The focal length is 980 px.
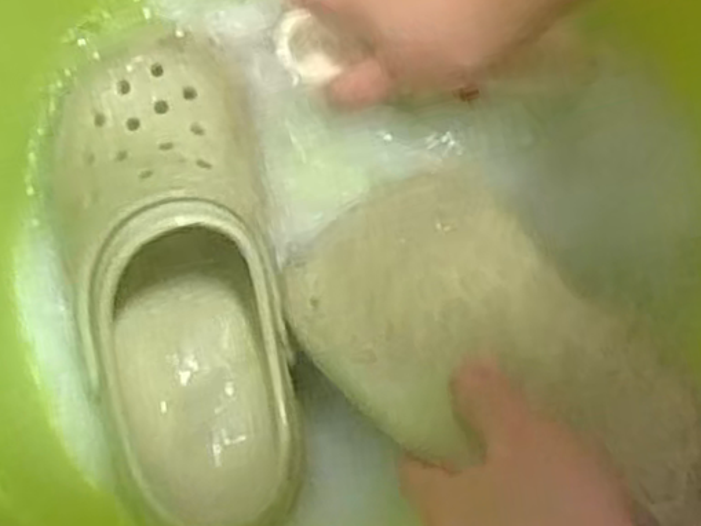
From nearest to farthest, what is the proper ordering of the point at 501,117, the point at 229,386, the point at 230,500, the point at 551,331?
the point at 551,331 < the point at 230,500 < the point at 229,386 < the point at 501,117

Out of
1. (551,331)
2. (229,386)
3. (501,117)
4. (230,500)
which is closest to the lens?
(551,331)

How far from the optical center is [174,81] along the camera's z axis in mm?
490

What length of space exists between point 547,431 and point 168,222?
7.37 inches

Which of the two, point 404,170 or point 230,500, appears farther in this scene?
point 404,170

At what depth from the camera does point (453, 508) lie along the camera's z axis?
0.316 m

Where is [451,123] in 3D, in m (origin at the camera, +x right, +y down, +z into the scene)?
(0.055, -0.076, 0.530)

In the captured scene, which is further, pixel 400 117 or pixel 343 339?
pixel 400 117

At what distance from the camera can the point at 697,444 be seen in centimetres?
32.5

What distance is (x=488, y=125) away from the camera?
528 mm

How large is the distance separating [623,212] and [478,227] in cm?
8.8

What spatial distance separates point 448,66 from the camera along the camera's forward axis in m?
0.474

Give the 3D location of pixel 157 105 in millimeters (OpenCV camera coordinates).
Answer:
(-96, -78, 485)

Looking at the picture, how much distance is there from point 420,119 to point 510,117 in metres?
0.048

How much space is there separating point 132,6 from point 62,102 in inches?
2.57

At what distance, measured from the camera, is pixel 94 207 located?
46.7 cm

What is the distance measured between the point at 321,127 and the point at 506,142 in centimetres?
10.0

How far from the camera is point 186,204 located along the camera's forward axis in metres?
0.426

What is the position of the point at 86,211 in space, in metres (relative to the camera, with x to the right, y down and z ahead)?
(-0.127, -0.025, 0.470)

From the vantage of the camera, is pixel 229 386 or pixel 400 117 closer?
pixel 229 386

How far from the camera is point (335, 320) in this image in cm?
42.8

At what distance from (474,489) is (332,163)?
258 millimetres

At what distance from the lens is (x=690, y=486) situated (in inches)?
12.63
